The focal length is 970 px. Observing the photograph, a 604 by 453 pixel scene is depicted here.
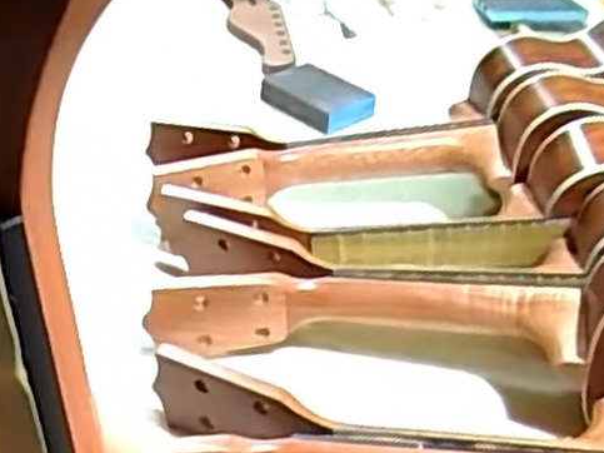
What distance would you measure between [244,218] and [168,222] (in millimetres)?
78

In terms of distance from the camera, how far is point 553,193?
2.262 ft

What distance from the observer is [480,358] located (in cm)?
68.9

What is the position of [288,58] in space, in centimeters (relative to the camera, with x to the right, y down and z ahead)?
(-1.4, -17.5, 101.1)

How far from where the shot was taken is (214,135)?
31.20 inches

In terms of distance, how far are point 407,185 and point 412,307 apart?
0.667ft

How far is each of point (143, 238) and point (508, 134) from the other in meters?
0.295

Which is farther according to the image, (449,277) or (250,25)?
(250,25)

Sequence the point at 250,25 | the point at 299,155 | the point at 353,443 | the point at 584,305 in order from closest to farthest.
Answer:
the point at 353,443, the point at 584,305, the point at 299,155, the point at 250,25

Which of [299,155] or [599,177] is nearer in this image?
[599,177]

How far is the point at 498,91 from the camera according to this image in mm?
792

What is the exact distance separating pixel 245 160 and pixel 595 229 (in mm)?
270

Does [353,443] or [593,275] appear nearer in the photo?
[353,443]

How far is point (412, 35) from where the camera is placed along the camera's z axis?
3.824 ft

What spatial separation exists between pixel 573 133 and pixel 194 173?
28.4 cm

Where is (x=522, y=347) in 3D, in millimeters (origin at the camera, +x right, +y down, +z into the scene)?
(153, 84, 682)

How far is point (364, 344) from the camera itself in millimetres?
692

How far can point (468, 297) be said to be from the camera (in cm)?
64.4

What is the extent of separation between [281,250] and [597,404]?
9.19 inches

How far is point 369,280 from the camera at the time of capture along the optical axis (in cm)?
65.7

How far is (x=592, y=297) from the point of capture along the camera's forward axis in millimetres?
621

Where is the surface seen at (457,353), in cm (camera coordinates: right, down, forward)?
(11.0, 9.0, 69.3)

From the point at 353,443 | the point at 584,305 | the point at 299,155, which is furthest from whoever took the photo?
the point at 299,155
